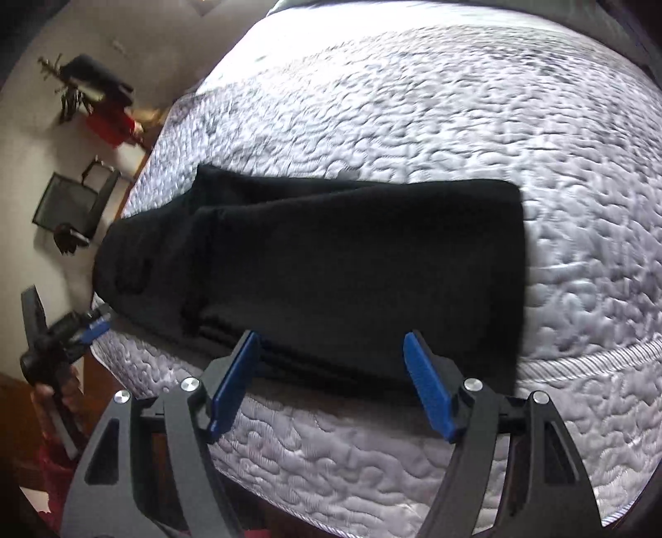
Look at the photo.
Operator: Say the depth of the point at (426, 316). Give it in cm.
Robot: 15.2cm.
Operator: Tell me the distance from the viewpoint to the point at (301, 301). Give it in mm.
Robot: 190mm.
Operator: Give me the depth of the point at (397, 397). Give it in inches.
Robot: 6.0in.
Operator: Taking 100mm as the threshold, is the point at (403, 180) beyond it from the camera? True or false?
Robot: True.
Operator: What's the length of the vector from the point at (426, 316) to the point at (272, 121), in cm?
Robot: 33.9cm.
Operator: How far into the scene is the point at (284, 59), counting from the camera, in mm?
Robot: 470mm.
